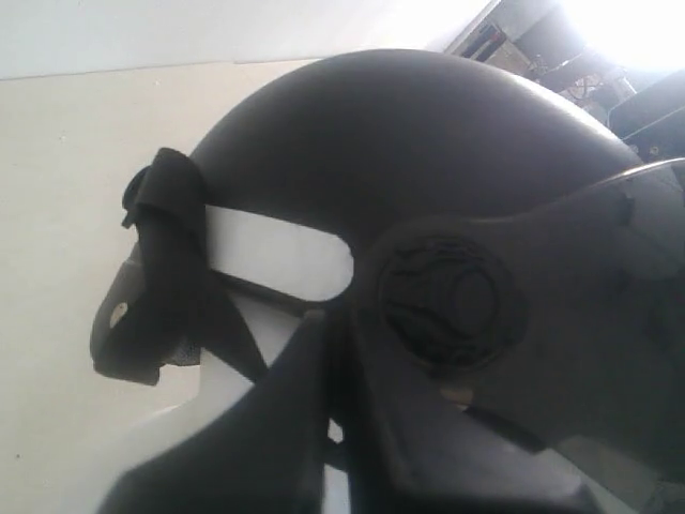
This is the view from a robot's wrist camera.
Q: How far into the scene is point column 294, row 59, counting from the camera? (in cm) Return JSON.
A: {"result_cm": 107.6}
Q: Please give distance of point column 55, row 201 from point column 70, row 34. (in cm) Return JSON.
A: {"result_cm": 19.3}
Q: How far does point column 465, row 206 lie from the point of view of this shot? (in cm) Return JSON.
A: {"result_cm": 13.3}
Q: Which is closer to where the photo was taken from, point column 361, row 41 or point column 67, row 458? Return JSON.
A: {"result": "point column 67, row 458"}
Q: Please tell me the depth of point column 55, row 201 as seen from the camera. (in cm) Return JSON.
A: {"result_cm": 50.5}
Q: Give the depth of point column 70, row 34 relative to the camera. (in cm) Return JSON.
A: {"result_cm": 56.7}
